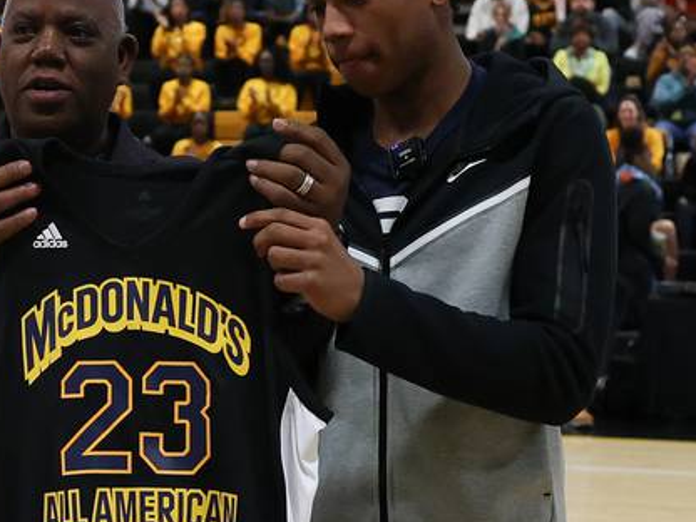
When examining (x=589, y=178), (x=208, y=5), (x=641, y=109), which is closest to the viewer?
(x=589, y=178)

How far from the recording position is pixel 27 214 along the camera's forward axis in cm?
203

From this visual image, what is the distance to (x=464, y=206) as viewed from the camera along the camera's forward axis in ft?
6.61

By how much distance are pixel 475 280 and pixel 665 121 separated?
11.4 metres

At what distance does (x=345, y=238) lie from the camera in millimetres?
2071

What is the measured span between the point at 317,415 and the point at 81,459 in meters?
0.31

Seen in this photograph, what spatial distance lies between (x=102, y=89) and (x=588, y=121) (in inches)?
27.3

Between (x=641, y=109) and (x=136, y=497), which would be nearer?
(x=136, y=497)

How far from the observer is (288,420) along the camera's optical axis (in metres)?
2.09

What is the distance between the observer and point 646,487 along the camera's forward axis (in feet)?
27.0

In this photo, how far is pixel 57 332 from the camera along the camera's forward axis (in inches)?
83.2

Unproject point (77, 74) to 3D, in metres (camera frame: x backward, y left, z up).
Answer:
(-2.25, 0.37, 0.26)

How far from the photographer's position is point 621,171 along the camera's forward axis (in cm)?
1144

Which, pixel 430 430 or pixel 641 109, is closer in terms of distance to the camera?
pixel 430 430

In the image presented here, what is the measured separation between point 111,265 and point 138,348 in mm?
117

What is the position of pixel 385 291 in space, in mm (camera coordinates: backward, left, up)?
(-1886, -43, -35)

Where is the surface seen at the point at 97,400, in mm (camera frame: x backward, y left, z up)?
(-2094, 319, -178)

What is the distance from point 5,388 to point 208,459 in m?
0.28

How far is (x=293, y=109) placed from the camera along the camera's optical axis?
46.8 feet

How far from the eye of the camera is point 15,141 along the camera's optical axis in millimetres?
2082

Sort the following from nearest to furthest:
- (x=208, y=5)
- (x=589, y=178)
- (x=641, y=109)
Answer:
(x=589, y=178)
(x=641, y=109)
(x=208, y=5)

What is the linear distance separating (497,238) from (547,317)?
0.41 ft
